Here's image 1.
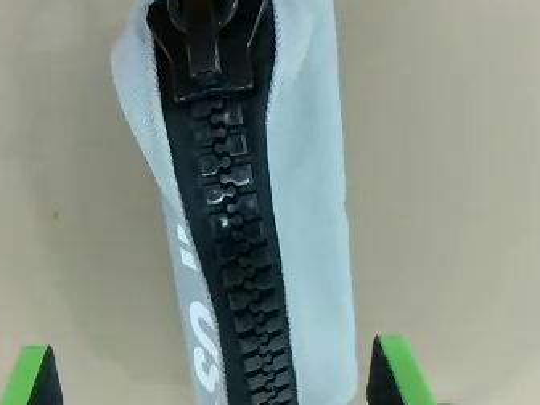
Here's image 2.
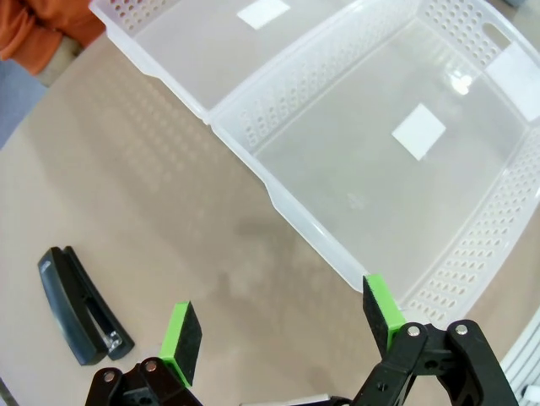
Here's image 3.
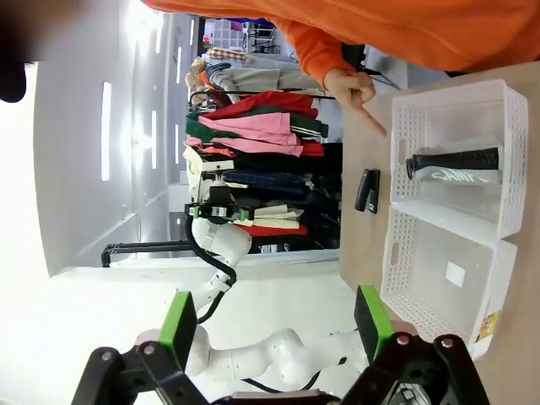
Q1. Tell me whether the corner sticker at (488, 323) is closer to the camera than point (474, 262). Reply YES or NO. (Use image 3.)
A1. YES

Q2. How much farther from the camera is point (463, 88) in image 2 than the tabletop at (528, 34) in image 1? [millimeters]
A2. 67 mm

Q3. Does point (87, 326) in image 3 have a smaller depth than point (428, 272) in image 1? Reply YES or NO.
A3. NO

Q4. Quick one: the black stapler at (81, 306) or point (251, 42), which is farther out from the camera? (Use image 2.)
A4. point (251, 42)

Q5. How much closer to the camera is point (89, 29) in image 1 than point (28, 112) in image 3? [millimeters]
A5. 1337 mm

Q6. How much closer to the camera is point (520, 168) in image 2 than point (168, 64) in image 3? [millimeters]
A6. 5003 mm

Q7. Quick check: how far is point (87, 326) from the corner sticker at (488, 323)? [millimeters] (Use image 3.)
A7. 2282 mm

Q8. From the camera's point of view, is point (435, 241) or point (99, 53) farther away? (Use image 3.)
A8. point (99, 53)

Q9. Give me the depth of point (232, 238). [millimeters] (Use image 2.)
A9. 258 mm

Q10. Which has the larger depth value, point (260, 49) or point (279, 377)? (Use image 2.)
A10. point (260, 49)

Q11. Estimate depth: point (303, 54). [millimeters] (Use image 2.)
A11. 222 mm

